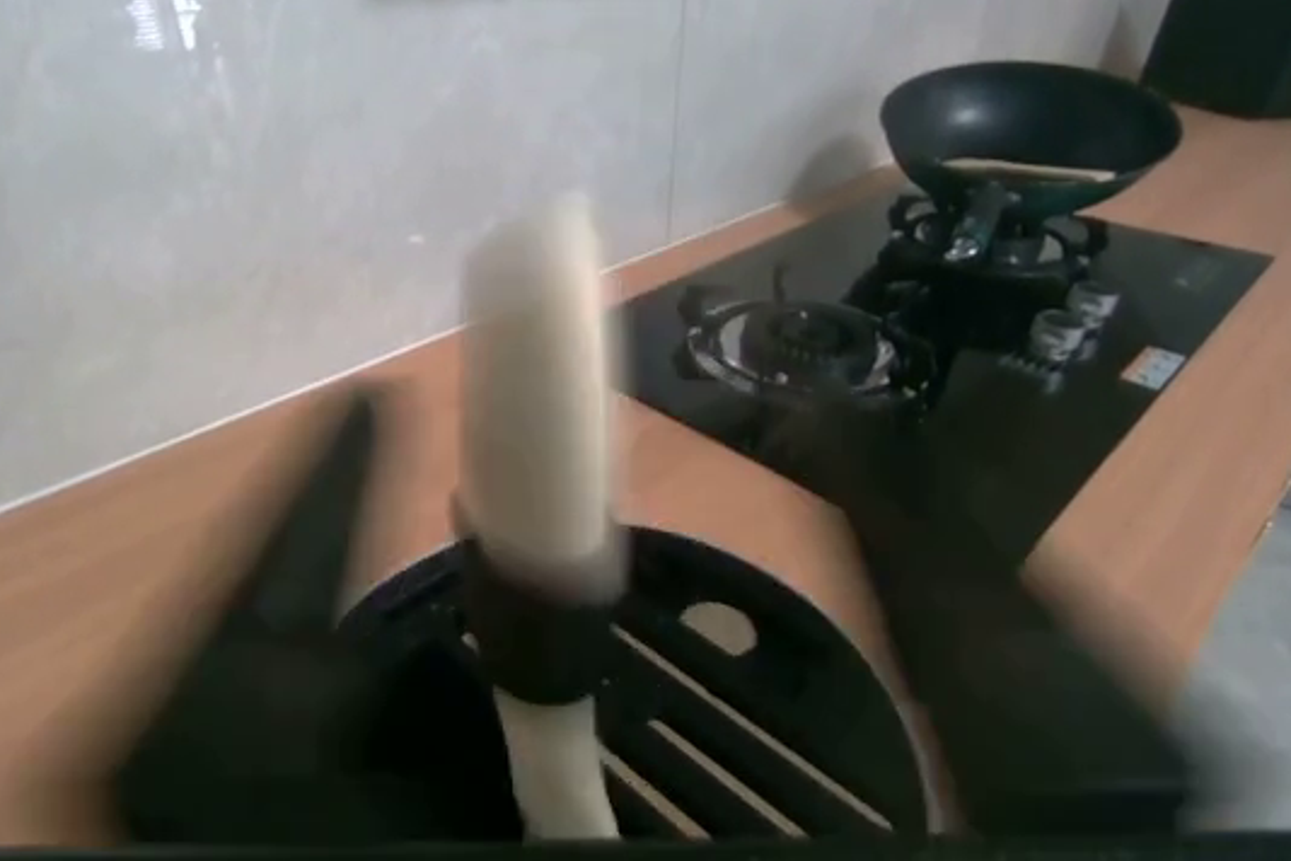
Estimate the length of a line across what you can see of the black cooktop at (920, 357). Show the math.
Real size ≈ 40.0 cm
Endpoints: (634, 298), (1150, 405)
Size in the image = √((1150 − 634)² + (405 − 298)²) = 527 px
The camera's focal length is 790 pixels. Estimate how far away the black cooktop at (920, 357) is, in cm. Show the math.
Distance from the camera = focal length × real size ÷ size in the image = 790 × 40.0 ÷ 527 = 60.0 cm
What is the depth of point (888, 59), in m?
0.936
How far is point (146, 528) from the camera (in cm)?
53.9
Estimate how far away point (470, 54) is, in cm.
62.0
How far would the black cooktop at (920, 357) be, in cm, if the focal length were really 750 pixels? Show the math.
Distance from the camera = focal length × real size ÷ size in the image = 750 × 40.0 ÷ 527 = 56.9 cm
